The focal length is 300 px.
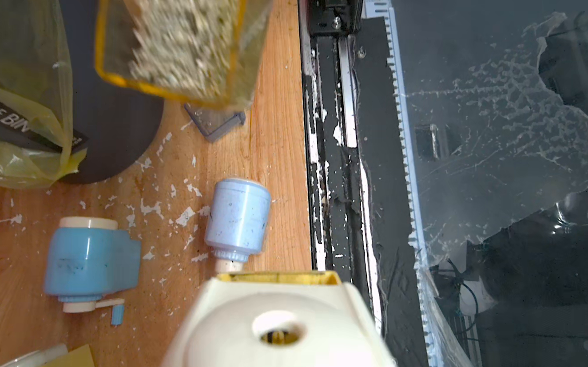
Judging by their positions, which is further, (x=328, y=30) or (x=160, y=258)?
(x=328, y=30)

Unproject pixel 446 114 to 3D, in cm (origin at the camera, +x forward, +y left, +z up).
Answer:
(39.6, -19.2, 8.1)

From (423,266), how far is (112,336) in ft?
1.162

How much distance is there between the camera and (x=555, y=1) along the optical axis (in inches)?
17.67

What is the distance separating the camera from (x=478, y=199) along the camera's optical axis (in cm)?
37.2

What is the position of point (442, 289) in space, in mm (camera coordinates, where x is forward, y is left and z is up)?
(343, -166, -113)

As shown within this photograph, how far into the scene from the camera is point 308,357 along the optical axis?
0.058 meters

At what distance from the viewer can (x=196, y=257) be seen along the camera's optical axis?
0.334 metres

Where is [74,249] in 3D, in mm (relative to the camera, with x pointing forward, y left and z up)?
(249, 192, -54)

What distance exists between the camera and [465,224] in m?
0.363

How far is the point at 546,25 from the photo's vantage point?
0.439 metres

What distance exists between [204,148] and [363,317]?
1.076 ft

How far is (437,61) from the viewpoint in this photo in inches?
16.26

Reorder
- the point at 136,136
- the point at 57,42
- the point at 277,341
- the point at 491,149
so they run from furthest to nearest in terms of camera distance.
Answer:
the point at 491,149, the point at 136,136, the point at 57,42, the point at 277,341

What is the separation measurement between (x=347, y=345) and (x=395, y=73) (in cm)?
40.0

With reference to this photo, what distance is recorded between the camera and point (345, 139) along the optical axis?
383 millimetres

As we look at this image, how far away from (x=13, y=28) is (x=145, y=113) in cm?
17.6

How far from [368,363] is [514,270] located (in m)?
0.383

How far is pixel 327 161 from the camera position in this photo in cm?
37.3

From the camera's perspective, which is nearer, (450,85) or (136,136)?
(136,136)

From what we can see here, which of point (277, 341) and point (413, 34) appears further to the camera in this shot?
point (413, 34)

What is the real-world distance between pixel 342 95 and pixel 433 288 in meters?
0.244

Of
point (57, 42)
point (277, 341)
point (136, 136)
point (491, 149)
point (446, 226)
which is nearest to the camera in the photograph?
point (277, 341)
